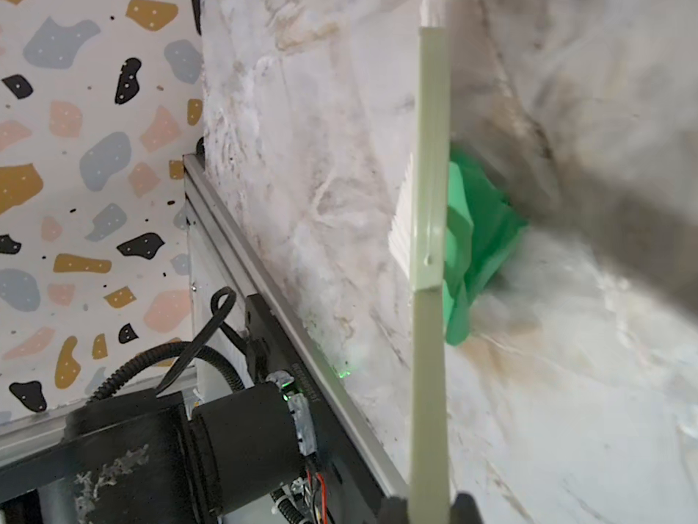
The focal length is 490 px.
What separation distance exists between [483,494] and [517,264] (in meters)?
0.10

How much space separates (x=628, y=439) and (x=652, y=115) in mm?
84

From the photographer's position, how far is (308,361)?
320mm

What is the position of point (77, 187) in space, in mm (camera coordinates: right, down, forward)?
(-258, -69, 529)

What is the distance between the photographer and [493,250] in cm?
14.6

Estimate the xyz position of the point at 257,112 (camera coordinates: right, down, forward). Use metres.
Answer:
(-0.059, -0.095, 0.347)

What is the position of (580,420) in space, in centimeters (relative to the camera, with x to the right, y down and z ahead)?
(7.2, 4.6, 14.5)

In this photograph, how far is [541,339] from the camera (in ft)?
0.51

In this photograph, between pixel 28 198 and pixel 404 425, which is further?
pixel 28 198

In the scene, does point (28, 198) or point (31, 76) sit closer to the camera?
point (31, 76)

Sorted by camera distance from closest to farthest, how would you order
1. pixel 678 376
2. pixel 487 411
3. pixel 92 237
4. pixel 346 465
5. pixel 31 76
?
pixel 678 376 → pixel 487 411 → pixel 346 465 → pixel 31 76 → pixel 92 237

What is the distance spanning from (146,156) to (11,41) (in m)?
0.14

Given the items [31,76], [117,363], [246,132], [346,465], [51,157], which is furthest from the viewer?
[117,363]

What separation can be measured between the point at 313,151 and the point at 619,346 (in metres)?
0.19

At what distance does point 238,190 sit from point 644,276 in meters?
0.34

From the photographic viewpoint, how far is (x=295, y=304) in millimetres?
346

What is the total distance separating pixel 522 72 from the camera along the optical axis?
0.14 meters

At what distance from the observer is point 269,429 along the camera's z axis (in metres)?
0.32

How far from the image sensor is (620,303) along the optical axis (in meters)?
0.13

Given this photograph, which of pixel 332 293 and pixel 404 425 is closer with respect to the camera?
pixel 404 425

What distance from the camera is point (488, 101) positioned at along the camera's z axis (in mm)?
156

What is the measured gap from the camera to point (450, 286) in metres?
0.14

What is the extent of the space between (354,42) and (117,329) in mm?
513
